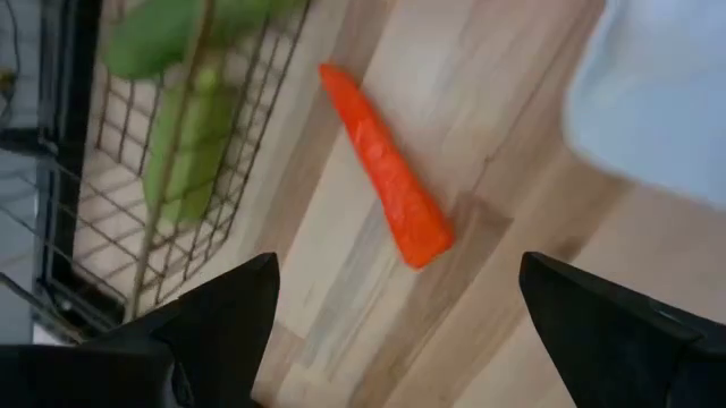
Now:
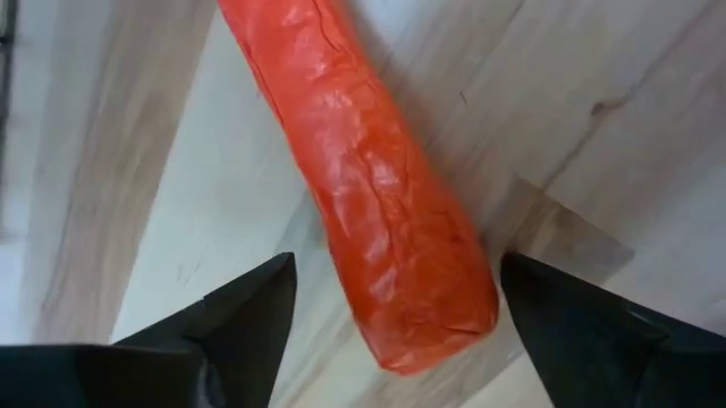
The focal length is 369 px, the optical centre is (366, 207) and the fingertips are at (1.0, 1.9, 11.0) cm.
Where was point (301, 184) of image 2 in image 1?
[371, 201]
